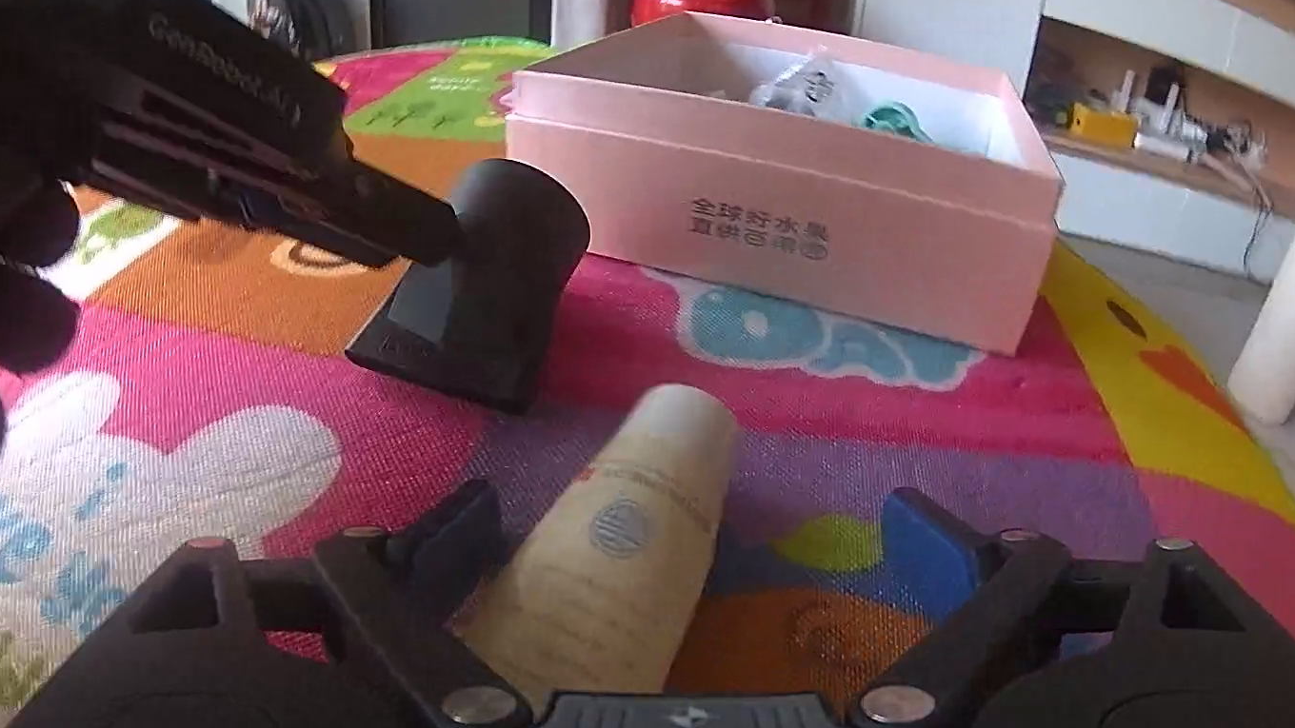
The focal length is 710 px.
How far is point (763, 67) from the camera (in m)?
0.41
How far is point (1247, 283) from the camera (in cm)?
167.8
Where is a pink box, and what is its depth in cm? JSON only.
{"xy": [888, 229], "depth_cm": 23.2}
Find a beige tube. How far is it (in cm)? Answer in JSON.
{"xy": [592, 607], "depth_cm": 10.5}
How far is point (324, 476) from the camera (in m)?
0.17
